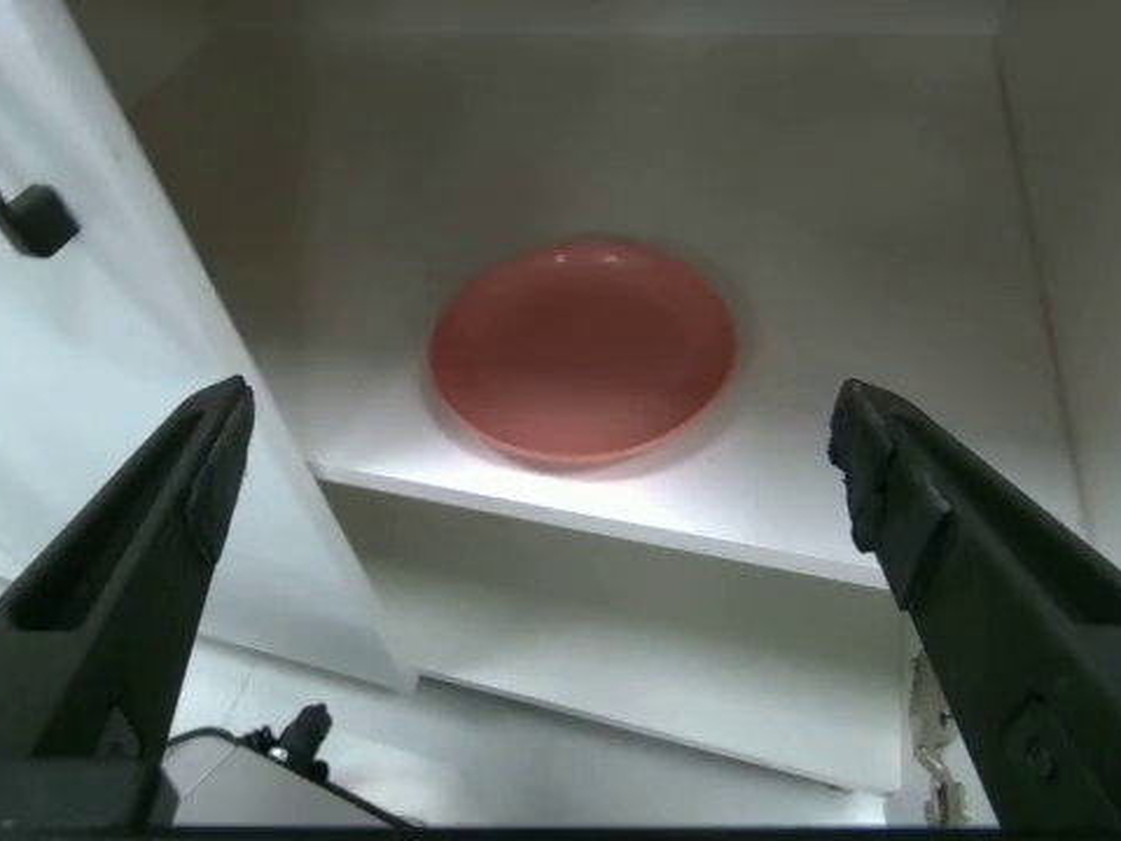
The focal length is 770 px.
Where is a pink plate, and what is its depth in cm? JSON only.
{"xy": [582, 342], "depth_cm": 41.0}
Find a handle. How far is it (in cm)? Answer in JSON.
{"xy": [33, 218], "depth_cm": 26.1}
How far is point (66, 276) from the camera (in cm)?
29.8
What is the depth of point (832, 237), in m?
0.444
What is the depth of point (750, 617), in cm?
58.8
